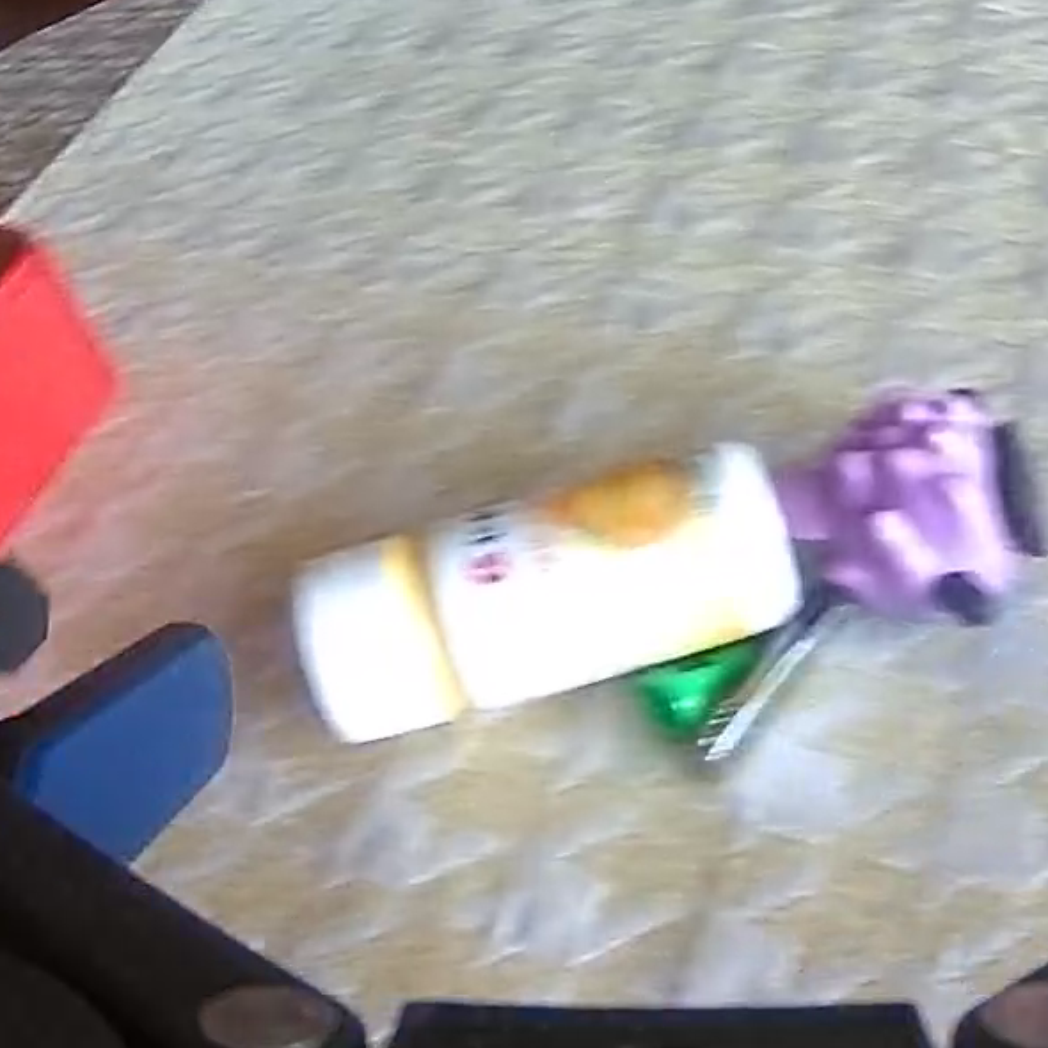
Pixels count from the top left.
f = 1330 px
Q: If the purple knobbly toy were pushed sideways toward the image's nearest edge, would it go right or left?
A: right
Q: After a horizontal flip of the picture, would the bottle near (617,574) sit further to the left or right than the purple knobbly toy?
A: right
